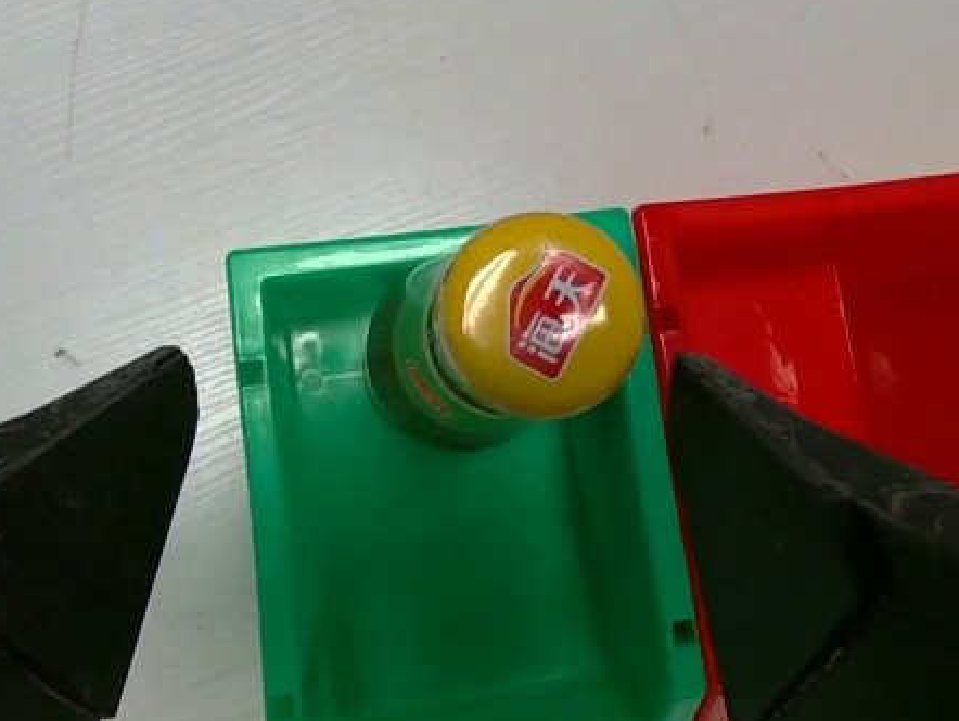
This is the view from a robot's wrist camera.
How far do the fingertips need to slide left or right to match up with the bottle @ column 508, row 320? Right by 1.3 centimetres
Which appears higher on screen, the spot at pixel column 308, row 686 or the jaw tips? The jaw tips
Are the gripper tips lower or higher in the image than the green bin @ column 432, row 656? Higher
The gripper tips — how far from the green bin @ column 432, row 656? 19.2 centimetres
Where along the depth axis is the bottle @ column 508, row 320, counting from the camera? 13.0 centimetres
